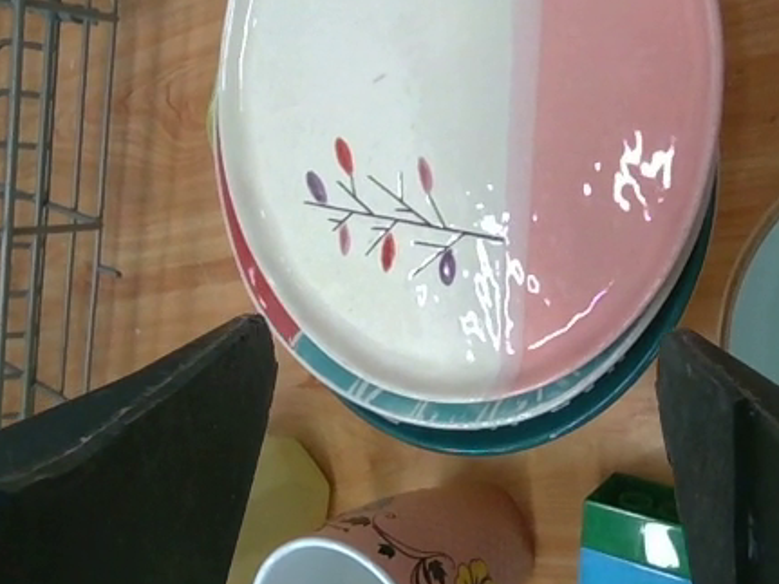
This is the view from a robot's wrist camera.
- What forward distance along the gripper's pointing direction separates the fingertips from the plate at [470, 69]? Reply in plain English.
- Measured along the approach axis, the fingertips are short of the plate at [470, 69] by 12.7 cm.
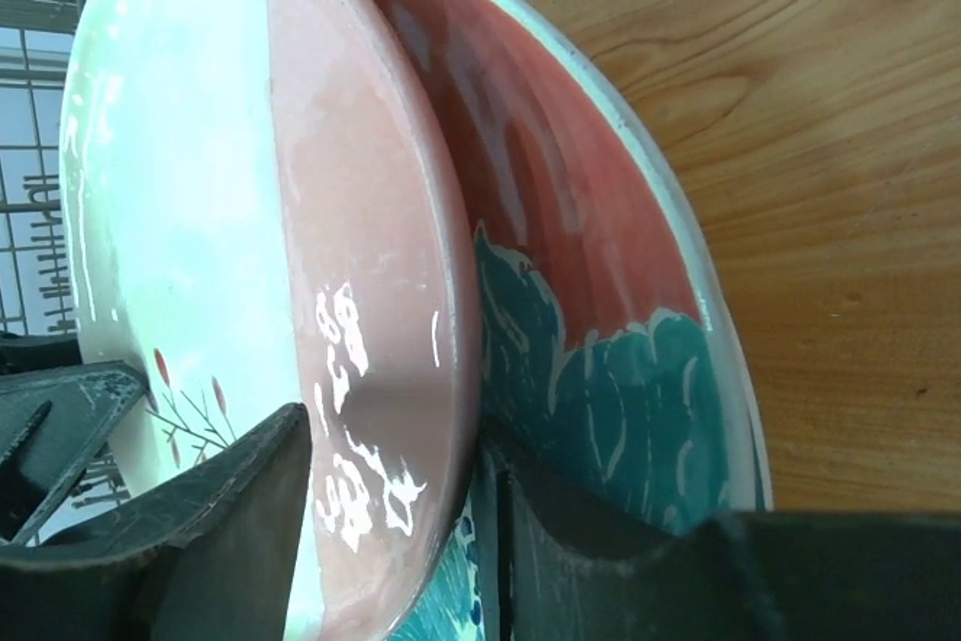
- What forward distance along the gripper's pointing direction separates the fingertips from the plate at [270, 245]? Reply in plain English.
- Measured along the approach axis, the fingertips are short of the plate at [270, 245] by 4.7 cm.
